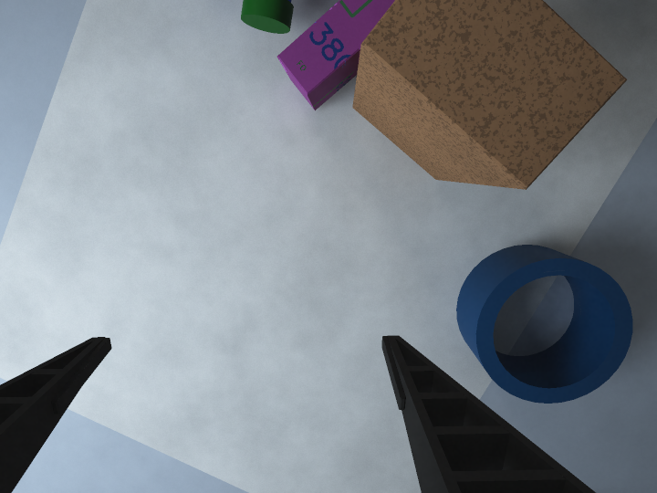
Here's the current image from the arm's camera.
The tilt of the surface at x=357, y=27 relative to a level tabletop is 0 degrees.
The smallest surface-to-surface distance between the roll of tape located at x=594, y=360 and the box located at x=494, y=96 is 2.7 inches.
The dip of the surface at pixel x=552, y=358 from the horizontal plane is 90 degrees.
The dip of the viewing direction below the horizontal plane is 79 degrees.
